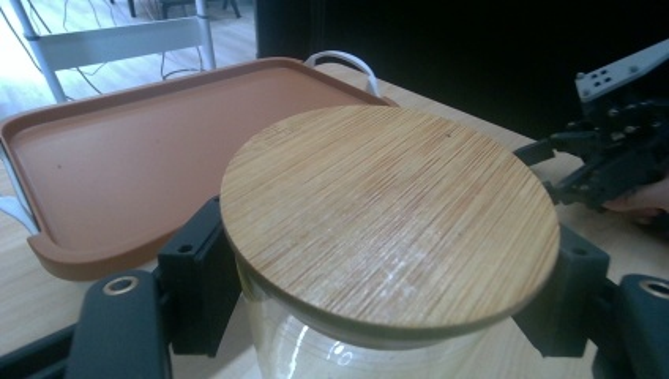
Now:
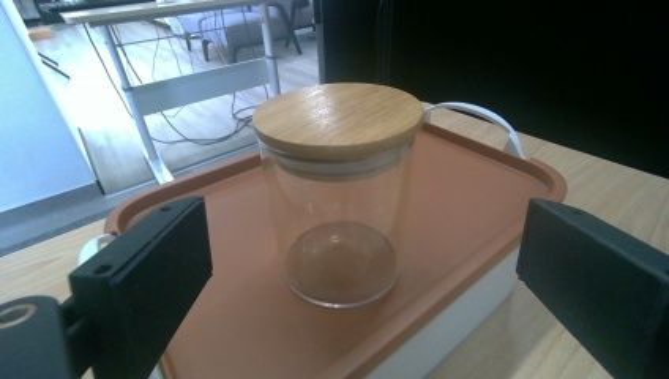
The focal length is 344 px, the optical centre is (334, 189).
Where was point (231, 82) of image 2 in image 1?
[158, 41]
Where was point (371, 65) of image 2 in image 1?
[306, 32]
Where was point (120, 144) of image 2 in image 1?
[28, 102]
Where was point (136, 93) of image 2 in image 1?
[44, 44]
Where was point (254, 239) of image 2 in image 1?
[137, 149]
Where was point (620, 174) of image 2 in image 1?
[483, 128]
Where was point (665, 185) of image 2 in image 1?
[512, 137]
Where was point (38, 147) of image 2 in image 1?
out of view
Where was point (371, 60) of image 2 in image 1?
[306, 27]
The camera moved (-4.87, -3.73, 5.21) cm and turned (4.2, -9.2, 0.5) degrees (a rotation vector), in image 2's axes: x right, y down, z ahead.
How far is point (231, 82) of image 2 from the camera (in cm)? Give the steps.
In image 1: (158, 41)
Lens distortion: small
Without the rotation = (158, 41) rotated by (-4.2, 9.2, -0.5) degrees = (226, 80)
Disparity in x = 226 − 231 = -5 px, too small to triangulate
Estimated depth ≈ 181.1 cm
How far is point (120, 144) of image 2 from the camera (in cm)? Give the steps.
In image 1: (28, 102)
Lens distortion: small
Without the rotation = (28, 102) rotated by (-4.2, 9.2, -0.5) degrees = (118, 139)
Disparity in y = 139 − 144 = -5 px, too small to triangulate
Estimated depth ≈ 199.4 cm
